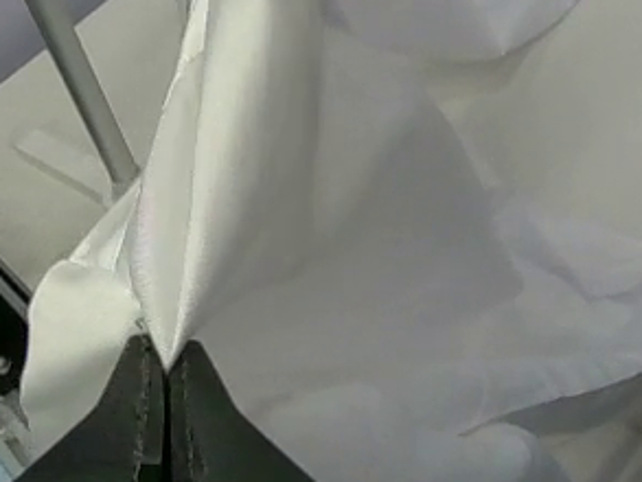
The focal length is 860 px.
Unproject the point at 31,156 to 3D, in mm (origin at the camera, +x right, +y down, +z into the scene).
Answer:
(-281, -82, 804)

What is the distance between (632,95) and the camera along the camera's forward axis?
67.6 cm

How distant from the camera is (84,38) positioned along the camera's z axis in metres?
0.93

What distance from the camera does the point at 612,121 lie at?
0.66 metres

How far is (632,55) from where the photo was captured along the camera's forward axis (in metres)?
0.70

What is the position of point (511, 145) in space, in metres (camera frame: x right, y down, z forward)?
(0.140, -0.072, 0.674)

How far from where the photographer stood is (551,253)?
0.58 metres

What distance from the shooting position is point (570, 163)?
2.130 feet

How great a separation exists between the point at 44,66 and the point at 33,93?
0.140 ft

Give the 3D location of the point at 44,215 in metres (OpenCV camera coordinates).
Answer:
(-0.251, -0.023, 0.754)

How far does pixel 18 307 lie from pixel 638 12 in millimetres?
556

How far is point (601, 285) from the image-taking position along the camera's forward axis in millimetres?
554

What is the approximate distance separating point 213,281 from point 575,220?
0.50 m

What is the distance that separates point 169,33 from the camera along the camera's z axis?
885 millimetres

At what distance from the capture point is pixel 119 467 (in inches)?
3.28
